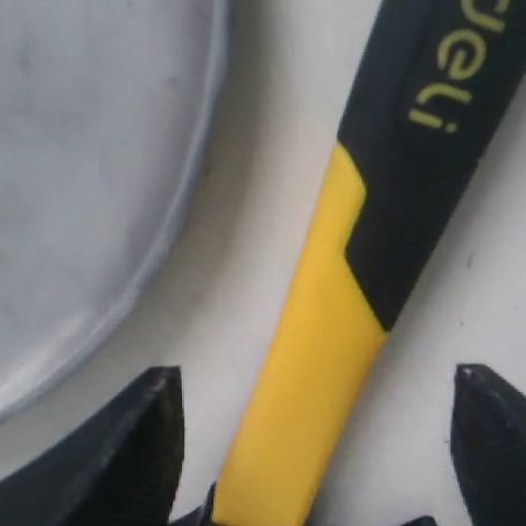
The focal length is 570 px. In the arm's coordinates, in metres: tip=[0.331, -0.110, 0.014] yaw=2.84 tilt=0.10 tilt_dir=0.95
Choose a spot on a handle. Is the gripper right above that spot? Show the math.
Handle: pixel (316, 338)
Spot straight below the gripper: (322, 353)
Offset right in the image ~ -0.001 m
Offset up in the image ~ 0.004 m
Image right, in the arm's axes = (cos(yaw), sin(yaw)) = (cos(2.84), sin(2.84)) = (-0.955, 0.297)
Image up, in the arm's axes = (-sin(yaw), cos(yaw)) = (-0.297, -0.955)
Move = offset right * image right + offset up * image up = -0.001 * (-0.955, 0.297) + 0.004 * (-0.297, -0.955) = (0.000, -0.004) m
New position = tip + move = (0.331, -0.110) + (0.000, -0.004) = (0.331, -0.114) m
Length of the move = sqrt(0.000**2 + (-0.004)**2) = 0.004 m
Lined up (within 0.02 m)? 0.004 < 0.02, so yes
